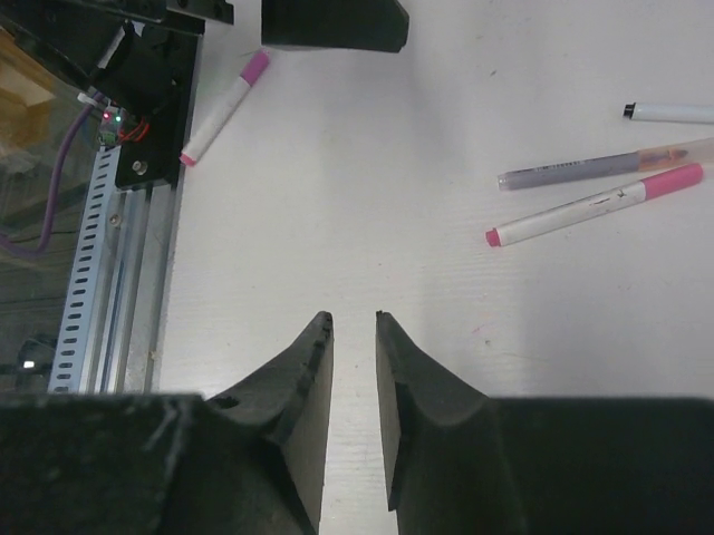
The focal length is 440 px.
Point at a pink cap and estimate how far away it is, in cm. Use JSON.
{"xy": [259, 61], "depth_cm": 39.2}
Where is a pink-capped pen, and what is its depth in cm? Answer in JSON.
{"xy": [231, 97], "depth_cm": 39.6}
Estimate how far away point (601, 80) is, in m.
0.28
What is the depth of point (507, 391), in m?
0.25
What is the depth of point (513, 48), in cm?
31.3
